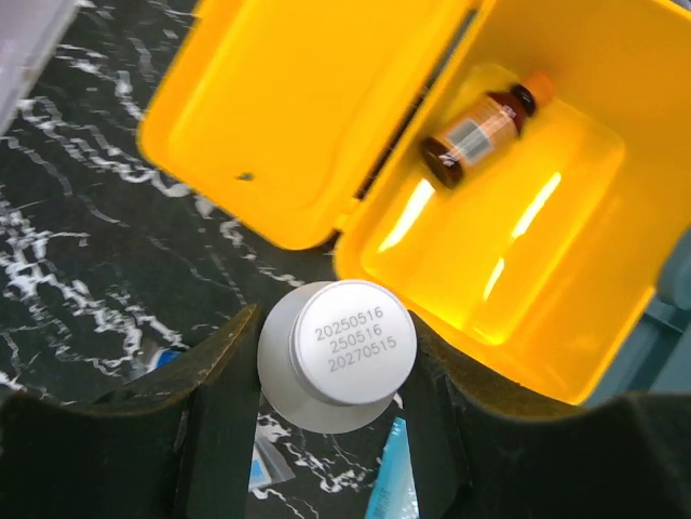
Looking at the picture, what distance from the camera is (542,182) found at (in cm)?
34.0

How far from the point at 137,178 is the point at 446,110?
0.888ft

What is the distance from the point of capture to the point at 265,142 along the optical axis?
0.285 metres

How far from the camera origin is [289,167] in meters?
0.279

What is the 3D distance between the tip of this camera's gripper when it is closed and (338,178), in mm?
129

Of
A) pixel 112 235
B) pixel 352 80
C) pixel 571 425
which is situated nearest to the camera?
pixel 571 425

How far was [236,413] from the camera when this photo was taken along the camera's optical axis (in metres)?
0.098

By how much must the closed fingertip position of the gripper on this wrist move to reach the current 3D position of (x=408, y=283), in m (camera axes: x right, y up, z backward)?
(0.060, 0.001, -0.201)

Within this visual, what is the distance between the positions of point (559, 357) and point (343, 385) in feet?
0.743

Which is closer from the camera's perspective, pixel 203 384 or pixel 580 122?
pixel 203 384

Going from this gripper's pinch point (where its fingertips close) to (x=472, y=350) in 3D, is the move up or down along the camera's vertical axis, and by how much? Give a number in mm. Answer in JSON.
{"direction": "down", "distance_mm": 47}

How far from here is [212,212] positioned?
14.47 inches

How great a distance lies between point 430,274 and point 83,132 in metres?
0.330

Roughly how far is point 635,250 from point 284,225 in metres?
0.214

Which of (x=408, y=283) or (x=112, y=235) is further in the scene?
(x=112, y=235)

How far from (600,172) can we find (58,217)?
46.7cm

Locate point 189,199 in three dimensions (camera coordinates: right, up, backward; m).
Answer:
(-0.129, 0.055, -0.369)

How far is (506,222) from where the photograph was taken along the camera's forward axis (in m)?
0.343

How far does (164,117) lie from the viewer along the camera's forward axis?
0.952ft

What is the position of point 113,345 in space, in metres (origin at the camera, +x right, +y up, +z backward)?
(-0.201, -0.074, -0.378)

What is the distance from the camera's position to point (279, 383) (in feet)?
0.384

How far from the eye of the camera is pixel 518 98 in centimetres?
30.7

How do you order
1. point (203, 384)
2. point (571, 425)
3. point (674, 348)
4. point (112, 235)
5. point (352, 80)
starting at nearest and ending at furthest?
point (571, 425)
point (203, 384)
point (352, 80)
point (674, 348)
point (112, 235)

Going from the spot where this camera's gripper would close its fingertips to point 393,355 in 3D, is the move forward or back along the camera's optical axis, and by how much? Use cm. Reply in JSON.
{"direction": "back", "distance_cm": 5.3}

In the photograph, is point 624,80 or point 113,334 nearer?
point 624,80

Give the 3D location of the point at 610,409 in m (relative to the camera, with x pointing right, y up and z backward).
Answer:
(0.023, -0.013, -0.036)

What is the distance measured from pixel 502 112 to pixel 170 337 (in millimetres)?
325
